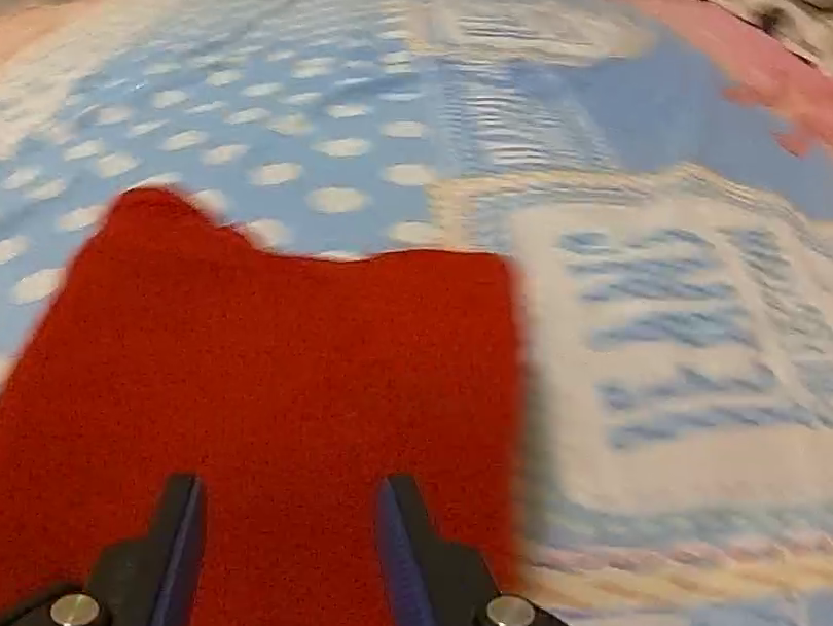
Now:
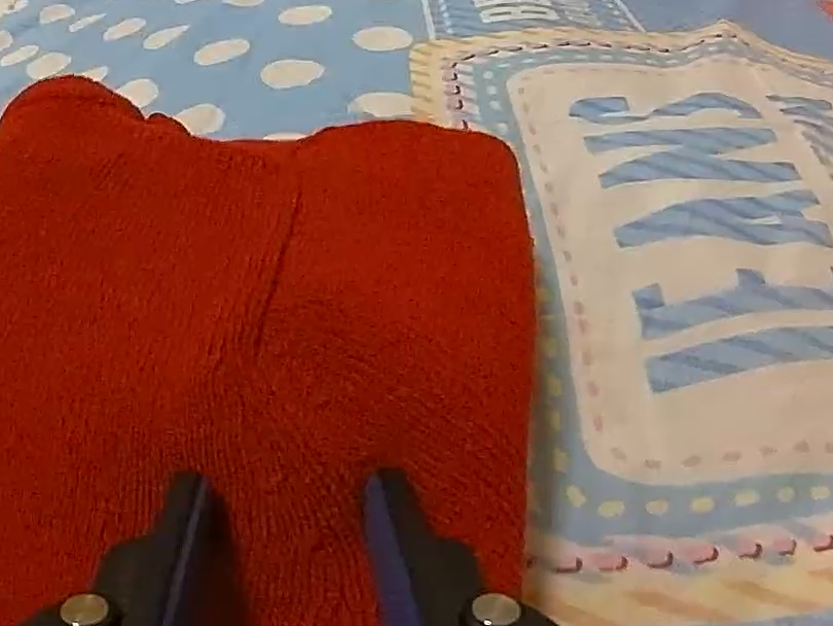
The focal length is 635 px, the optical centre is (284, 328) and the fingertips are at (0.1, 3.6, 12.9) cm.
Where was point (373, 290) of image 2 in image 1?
[404, 375]
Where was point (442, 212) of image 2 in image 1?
[458, 319]
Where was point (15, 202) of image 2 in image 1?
[122, 291]
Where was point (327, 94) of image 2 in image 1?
[366, 220]
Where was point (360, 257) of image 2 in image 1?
[395, 352]
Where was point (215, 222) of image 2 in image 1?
[282, 321]
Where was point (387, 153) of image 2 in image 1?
[416, 274]
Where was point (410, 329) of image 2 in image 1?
[430, 403]
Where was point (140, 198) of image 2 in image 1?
[221, 297]
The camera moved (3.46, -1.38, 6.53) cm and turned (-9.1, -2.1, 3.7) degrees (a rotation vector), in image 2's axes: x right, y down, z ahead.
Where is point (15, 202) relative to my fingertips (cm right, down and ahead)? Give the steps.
In image 1: (122, 291)
Lens distortion: too large to triangulate
Depth ~ 19.2 cm
Right of the camera ~ -8.8 cm
Down from the camera ~ -4.2 cm
From the fingertips = (right, down, depth) - fingertips = (-8.8, -4.2, 19.2) - (0.1, 3.6, 12.9) = (-8.9, -7.8, 6.3) cm
Would the fingertips close on that exact spot? no
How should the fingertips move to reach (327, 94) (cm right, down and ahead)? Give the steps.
In image 1: (366, 220)
Lens distortion: small
Corrected for the turn = (366, 220) rotated by (9.1, 2.1, -3.7) degrees = (383, 105)
Disparity in x = 383 - 327 = 56 px
Pixels from centre = 383 - 284 = 99 px
Depth = (focal length * move right - pixels from centre * move ahead) / disparity = (635 * 3.46 - 99 * 6.53) / 56 = (2197.1 - 646.47) / 56 = 1550.63 / 56 = 27.7 cm
Right of the camera ~ 2.0 cm
Down from the camera ~ -10.8 cm
From the fingertips = (right, down, depth) - fingertips = (2.0, -10.8, 27.7) - (0.1, 3.6, 12.9) = (1.9, -14.4, 14.8) cm
Would the fingertips close on that exact spot? no
